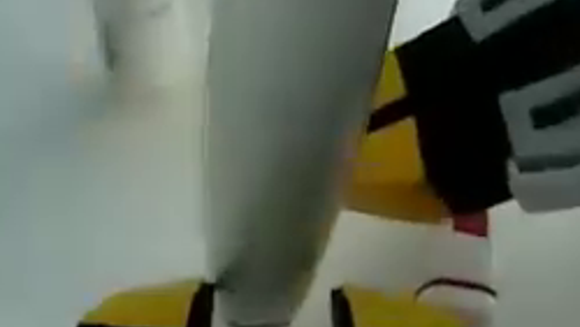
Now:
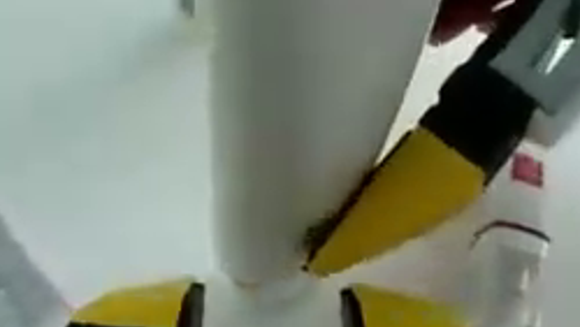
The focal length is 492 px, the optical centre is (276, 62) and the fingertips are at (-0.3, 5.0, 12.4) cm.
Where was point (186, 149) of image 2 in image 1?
[110, 208]
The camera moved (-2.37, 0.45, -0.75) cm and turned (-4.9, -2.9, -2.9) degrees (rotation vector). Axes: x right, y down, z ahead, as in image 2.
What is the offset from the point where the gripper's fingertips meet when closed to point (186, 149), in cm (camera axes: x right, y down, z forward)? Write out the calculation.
In image 1: (110, 208)
Lens distortion: too large to triangulate
Estimated depth ≈ 20.6 cm
Right of the camera = (x - centre x) * depth / focal length = (186 - 276) * 20.6 / 492 = -3.8 cm
Down from the camera = (y - centre y) * depth / focal length = (149 - 62) * 20.6 / 492 = 3.6 cm
Offset = (right, down, depth) - fingertips = (-3.8, 3.6, 20.6) - (-0.3, 5.0, 12.4) = (-3.5, -1.4, 8.2) cm
Between the fingers? no
